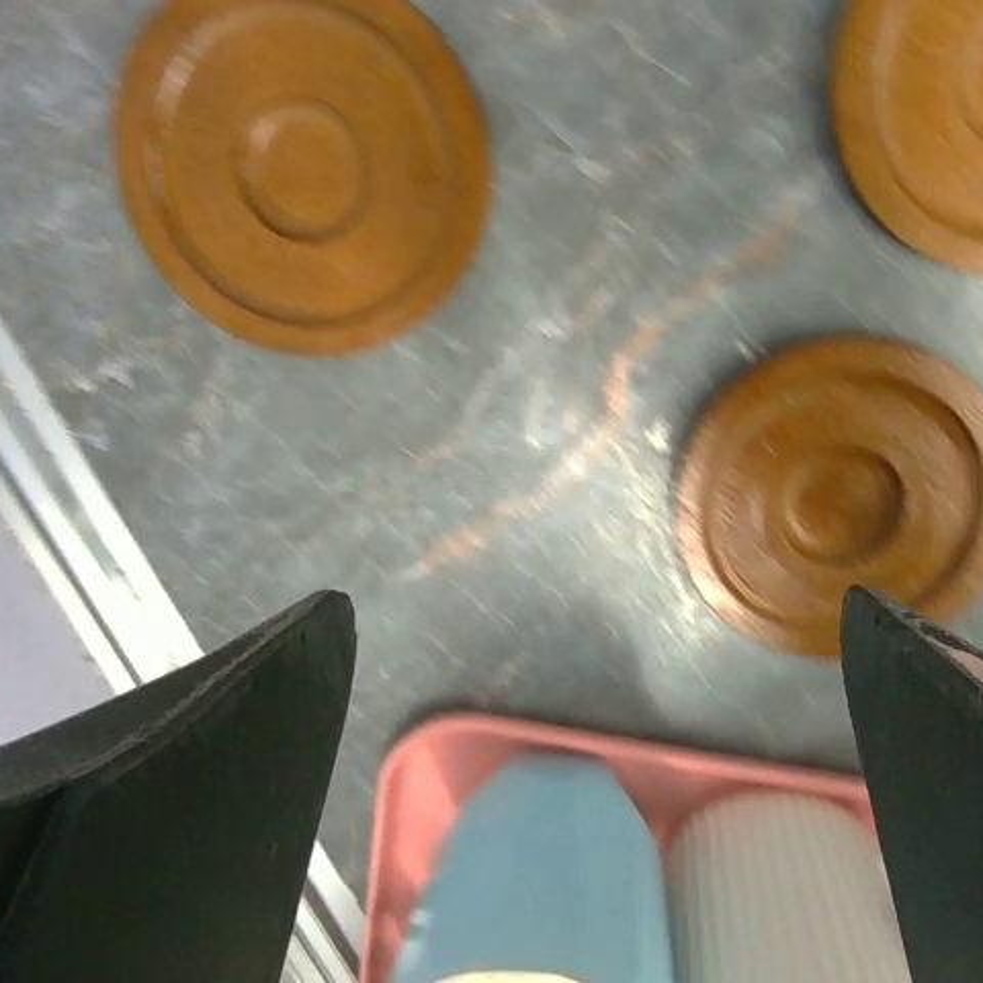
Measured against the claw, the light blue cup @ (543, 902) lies left.
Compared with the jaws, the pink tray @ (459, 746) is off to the left.
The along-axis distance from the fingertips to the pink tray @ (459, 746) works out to 5.5 centimeters.
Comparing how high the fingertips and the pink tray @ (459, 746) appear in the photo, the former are higher.
